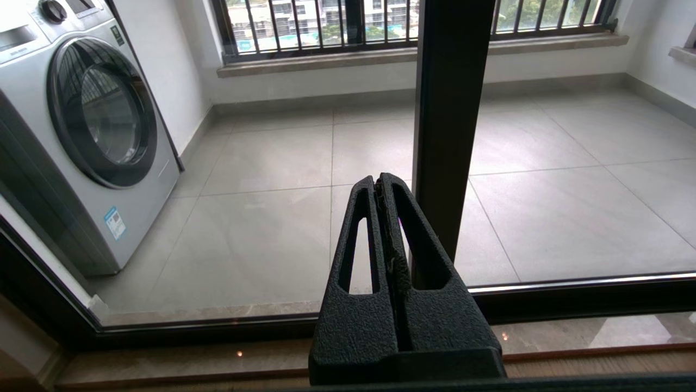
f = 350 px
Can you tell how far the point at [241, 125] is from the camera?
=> That's 2.07 metres.
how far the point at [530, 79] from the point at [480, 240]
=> roughly 1.33 metres
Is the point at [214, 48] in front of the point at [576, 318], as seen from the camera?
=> No.
